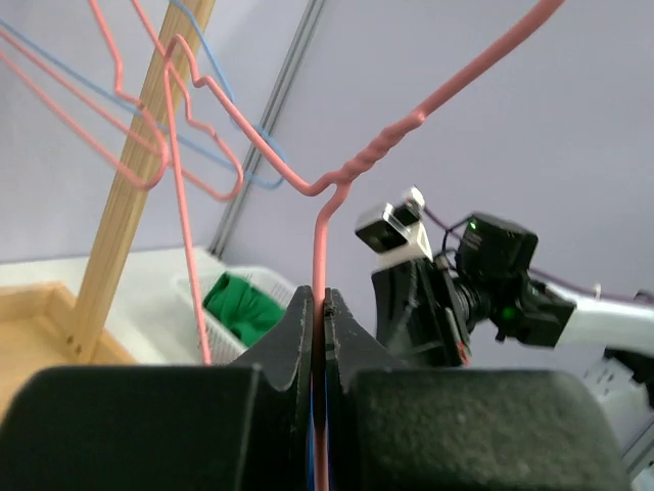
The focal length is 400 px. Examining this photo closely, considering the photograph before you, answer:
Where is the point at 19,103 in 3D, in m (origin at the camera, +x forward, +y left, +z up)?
(0.558, 0.438, 0.206)

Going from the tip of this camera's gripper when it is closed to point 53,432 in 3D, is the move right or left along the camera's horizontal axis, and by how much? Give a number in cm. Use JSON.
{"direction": "left", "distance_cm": 2.0}

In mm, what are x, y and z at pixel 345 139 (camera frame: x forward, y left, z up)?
(945, -41, 260)

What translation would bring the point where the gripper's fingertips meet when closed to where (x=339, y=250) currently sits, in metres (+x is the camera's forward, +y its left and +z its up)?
(0.824, -0.029, 0.017)

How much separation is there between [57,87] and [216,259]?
0.601 meters

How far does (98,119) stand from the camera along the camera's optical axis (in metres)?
0.663

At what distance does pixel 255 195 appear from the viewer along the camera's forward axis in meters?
1.068

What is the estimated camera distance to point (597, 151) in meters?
0.738

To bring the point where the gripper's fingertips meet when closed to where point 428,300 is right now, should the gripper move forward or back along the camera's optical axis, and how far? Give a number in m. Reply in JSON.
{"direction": "forward", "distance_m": 0.194}

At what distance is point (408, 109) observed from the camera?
87.6 cm

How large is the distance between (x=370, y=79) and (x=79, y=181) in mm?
635

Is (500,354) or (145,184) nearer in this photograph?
(145,184)

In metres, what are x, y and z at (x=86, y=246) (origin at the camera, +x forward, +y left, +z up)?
(0.774, 0.475, 0.006)

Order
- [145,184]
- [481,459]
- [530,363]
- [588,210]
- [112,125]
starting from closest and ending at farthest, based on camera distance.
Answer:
[481,459] → [145,184] → [112,125] → [588,210] → [530,363]

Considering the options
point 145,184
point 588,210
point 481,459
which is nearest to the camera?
point 481,459

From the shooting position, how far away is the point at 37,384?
0.034m

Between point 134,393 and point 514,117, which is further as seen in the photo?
point 514,117

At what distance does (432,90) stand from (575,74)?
0.871ft

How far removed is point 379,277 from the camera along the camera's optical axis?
37.4cm

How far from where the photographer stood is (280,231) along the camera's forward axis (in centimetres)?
104.4

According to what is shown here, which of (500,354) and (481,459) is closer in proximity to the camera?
(481,459)

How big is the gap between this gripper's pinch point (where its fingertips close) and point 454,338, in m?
0.221

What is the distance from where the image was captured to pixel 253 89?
93.1 cm

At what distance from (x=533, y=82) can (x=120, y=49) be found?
74.9 cm

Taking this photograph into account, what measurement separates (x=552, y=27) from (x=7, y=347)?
1031 mm

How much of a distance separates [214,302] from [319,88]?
580mm

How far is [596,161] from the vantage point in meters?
0.740
